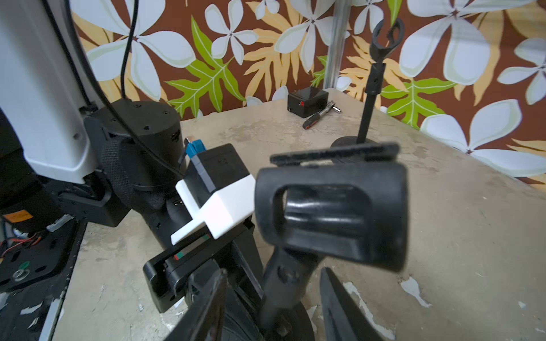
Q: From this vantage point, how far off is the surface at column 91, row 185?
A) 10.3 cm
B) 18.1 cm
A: B
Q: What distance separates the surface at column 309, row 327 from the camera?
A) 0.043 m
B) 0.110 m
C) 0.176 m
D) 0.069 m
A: C
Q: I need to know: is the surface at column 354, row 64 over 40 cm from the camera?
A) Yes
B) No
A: A
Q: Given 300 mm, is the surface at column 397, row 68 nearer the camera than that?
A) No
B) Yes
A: A
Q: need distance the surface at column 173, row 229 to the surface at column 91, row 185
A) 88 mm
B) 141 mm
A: A
